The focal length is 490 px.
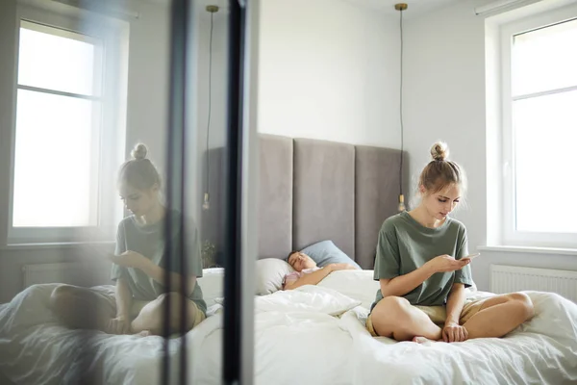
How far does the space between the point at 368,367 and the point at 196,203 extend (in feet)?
3.69

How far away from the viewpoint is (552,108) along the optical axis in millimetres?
3100

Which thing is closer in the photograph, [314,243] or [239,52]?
[239,52]

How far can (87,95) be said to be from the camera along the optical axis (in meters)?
0.26

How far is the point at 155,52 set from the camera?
0.31 metres

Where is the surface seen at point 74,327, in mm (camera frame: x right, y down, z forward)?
(-109, 69, 250)

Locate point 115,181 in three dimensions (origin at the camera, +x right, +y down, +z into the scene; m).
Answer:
(-0.10, -0.01, 0.28)

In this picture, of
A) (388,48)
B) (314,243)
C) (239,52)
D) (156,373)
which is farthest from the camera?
(388,48)

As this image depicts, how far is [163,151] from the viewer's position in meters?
0.31

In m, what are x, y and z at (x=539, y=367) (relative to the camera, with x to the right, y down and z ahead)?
(0.78, 0.55, 1.54)

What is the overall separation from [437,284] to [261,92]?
1.74m

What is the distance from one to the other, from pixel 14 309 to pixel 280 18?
3.11 meters

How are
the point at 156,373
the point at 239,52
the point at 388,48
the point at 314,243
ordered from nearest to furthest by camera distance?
the point at 156,373
the point at 239,52
the point at 314,243
the point at 388,48

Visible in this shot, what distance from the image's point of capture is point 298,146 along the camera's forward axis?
121 inches

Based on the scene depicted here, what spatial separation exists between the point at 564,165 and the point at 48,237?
3.32m

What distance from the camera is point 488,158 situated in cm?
324

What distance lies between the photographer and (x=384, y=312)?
159cm

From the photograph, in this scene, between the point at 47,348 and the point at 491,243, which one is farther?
the point at 491,243

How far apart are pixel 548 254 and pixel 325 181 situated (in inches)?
54.8

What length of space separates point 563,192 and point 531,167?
25 cm

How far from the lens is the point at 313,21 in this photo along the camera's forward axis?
329 cm

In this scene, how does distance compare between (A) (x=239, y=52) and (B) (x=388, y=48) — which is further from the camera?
(B) (x=388, y=48)

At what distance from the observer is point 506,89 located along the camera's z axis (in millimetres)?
3328
